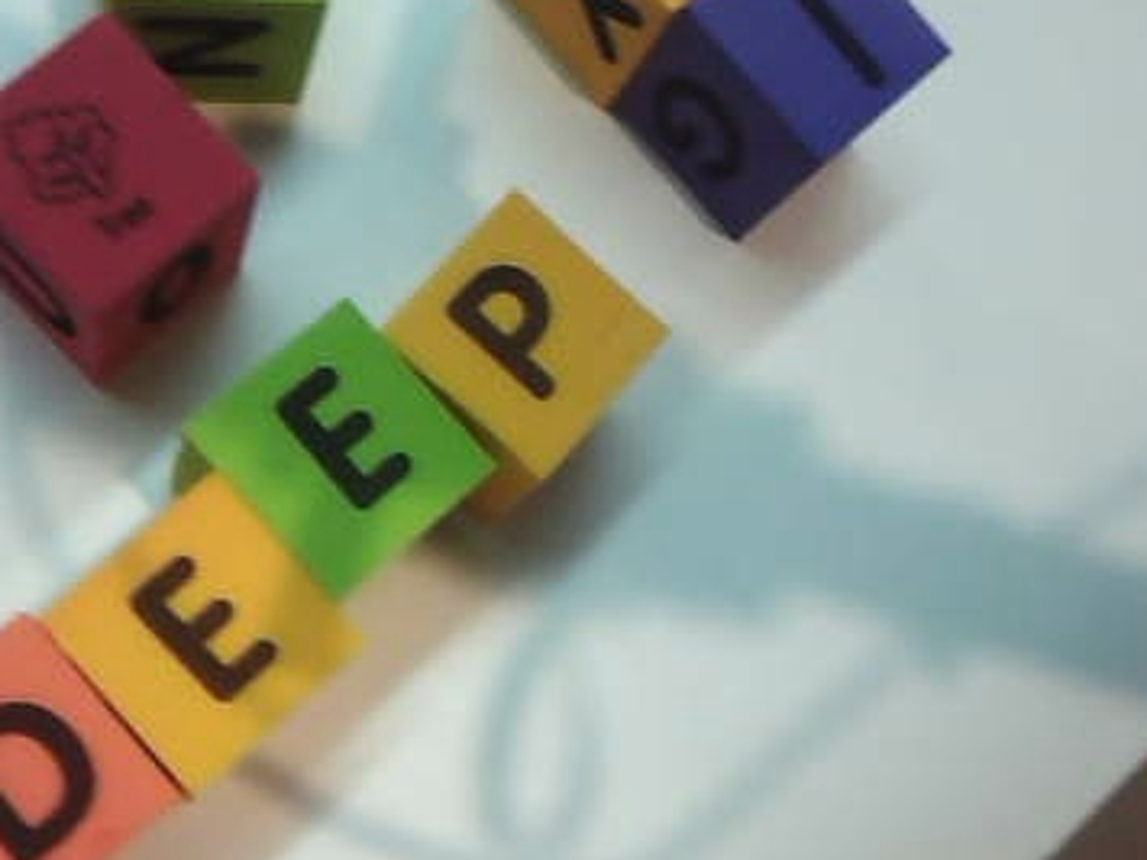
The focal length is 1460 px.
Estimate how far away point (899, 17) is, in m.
0.37
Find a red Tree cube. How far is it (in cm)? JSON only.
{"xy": [98, 195], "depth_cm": 31.9}
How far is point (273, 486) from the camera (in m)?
0.32
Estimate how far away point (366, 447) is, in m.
0.32
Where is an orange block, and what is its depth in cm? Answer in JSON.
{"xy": [8, 784], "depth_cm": 29.6}
